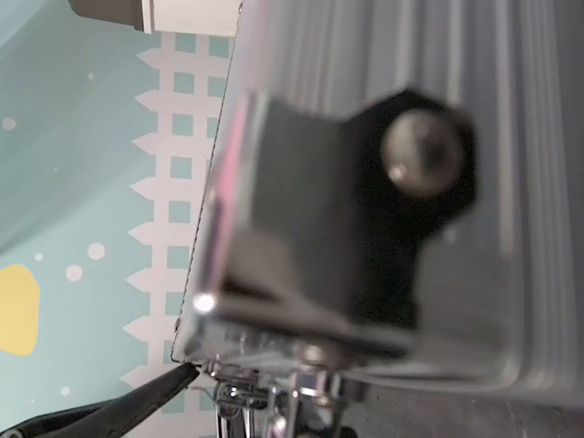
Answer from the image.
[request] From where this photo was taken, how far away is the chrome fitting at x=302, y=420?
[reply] About 7.5 centimeters.
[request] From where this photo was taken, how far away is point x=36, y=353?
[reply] About 56.2 centimeters.
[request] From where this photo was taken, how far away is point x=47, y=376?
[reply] About 56.3 centimeters.
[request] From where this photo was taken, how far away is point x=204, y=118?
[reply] About 65.9 centimeters.
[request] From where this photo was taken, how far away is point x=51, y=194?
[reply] About 58.8 centimeters.
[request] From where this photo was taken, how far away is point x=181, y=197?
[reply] About 63.5 centimeters.
